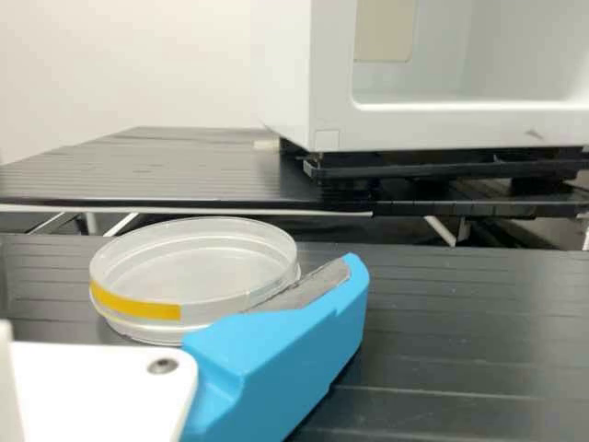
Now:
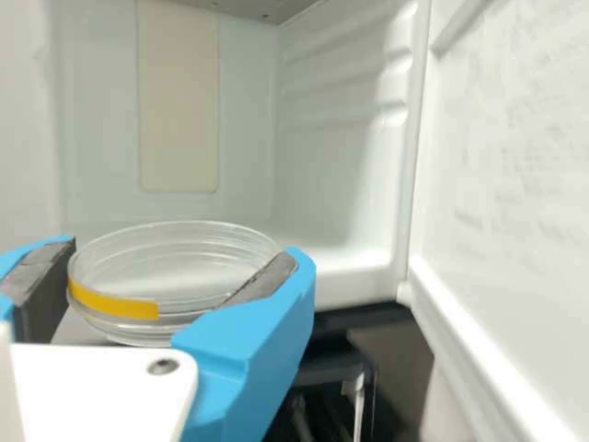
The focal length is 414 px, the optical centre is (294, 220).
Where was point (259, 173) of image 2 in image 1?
[459, 19]
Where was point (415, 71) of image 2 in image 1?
out of view
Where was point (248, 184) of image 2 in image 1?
[446, 31]
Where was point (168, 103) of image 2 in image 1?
out of view
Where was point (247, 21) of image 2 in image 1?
out of view
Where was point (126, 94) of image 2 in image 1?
out of view
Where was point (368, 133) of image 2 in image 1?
out of view
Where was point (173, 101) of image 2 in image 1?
out of view
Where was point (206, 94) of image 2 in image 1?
out of view
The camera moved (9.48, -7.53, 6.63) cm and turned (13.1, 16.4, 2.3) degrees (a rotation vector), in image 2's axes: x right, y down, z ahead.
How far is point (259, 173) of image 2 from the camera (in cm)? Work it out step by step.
In image 1: (459, 19)
Lens distortion: small
Corrected for the turn = (459, 19) rotated by (-13.1, -16.4, -2.3) degrees = (320, 132)
Disparity in x = 320 - 259 = 61 px
Pixels from centre = 320 - 294 = 26 px
Depth = (focal length * move right - pixels from centre * move ahead) / disparity = (414 * 9.48 - 26 * 6.63) / 61 = (3924.72 - 172.38) / 61 = 3752.34 / 61 = 61.5 cm
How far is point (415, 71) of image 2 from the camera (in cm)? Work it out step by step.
In image 1: out of view, so can't triangulate
Depth: about 33.8 cm
